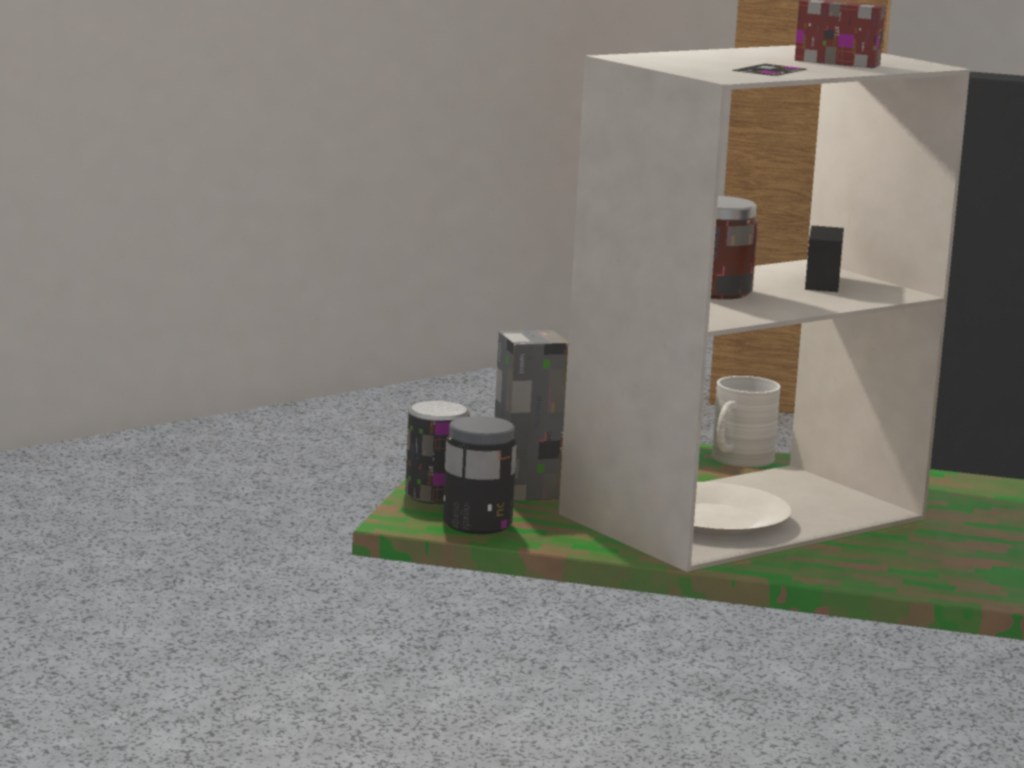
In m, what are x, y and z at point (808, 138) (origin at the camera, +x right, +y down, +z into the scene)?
(0.690, -0.572, 5.585)

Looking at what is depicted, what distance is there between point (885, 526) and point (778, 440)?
266.6cm

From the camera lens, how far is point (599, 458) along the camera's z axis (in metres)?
2.784

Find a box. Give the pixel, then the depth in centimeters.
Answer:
[839, 33], 273.8 centimeters

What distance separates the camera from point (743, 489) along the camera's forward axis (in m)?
2.913

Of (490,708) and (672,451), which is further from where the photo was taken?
(490,708)

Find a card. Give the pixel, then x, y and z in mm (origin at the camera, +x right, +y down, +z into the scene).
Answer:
[769, 69], at (287, -351, 2674)

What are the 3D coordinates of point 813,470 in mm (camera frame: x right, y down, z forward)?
(383, 110, 3048)

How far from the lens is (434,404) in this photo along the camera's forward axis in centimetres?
289.1

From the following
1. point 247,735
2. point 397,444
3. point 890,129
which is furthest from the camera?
point 397,444

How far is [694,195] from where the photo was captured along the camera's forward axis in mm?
2596

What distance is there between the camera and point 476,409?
5657 mm

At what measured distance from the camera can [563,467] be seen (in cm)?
284.1

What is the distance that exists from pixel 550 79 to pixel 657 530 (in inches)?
132.29

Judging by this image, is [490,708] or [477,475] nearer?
[477,475]

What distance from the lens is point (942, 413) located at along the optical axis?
16.372 ft

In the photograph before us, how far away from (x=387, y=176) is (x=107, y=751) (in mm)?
2275

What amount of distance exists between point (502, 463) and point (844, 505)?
1.495 feet

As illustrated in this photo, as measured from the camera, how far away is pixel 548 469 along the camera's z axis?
9.516ft
